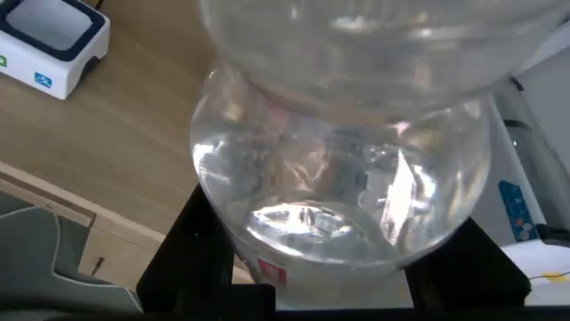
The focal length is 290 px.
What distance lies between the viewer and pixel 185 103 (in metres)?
0.469

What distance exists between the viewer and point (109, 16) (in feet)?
1.477
